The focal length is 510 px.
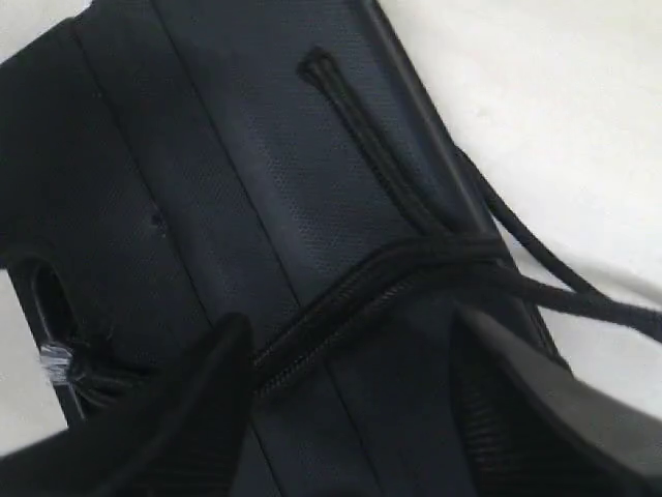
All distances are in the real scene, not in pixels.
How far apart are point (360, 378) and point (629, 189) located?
140 mm

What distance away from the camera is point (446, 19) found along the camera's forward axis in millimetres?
236

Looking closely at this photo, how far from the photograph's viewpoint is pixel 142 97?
20.5 cm

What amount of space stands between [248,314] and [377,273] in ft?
0.172

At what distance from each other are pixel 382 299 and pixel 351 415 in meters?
0.044

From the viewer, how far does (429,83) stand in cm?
23.8

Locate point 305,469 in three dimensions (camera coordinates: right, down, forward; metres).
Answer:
(-0.009, 0.089, 0.190)

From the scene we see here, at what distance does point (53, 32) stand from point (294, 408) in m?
0.183

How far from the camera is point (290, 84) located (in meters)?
0.188

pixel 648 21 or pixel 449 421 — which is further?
pixel 648 21

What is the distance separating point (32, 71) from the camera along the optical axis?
220mm

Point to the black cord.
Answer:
[384,280]

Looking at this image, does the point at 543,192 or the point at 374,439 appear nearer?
the point at 374,439

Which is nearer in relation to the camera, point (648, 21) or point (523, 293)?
point (523, 293)

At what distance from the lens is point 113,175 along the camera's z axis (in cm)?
20.9

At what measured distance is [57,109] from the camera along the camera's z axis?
0.711 ft

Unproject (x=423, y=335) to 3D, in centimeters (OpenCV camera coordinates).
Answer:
(3.2, 3.7, 17.6)

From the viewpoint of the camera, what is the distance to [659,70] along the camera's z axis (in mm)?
214
